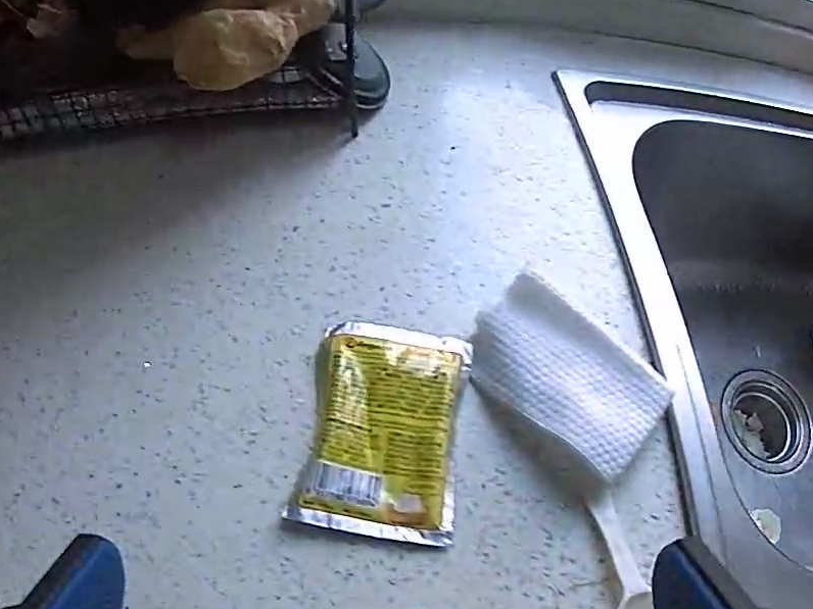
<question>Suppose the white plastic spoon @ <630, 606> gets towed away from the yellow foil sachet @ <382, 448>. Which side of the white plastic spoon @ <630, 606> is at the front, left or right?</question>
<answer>Right</answer>
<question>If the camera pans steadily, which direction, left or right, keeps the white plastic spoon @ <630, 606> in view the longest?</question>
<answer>Right</answer>
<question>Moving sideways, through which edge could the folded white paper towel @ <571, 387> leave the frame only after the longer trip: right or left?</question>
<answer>Left</answer>
